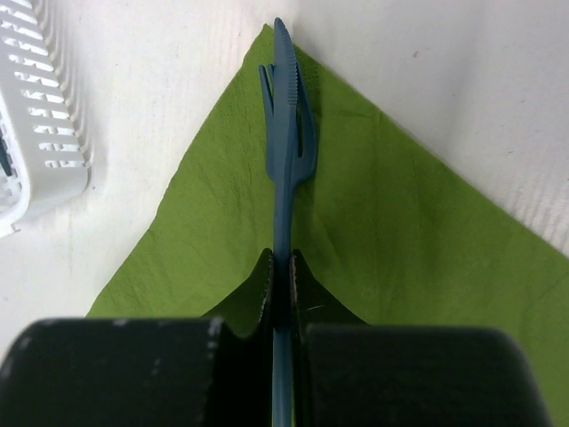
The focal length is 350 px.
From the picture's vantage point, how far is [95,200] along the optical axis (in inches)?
7.99

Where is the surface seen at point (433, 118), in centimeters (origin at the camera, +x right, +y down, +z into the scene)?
(5.2, -3.5, 12.5)

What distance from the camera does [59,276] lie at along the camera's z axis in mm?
228

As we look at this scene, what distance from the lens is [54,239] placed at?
22.4 cm

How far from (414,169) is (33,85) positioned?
0.197m

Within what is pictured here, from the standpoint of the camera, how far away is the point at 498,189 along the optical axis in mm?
120

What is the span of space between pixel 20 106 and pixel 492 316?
0.228 meters

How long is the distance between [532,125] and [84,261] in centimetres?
23.8

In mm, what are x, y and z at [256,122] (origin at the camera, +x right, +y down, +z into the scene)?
(-14, -41, 152)

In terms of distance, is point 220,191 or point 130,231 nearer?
point 220,191

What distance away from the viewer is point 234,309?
84 mm

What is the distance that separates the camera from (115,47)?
182mm

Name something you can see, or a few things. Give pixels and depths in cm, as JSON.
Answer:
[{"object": "blue fork", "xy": [286, 133], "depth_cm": 13.5}]

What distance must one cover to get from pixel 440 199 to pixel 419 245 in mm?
19

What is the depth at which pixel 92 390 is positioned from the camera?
1.20 inches

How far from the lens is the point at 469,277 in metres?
0.125

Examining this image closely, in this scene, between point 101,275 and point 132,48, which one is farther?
point 101,275

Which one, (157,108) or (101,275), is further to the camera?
(101,275)
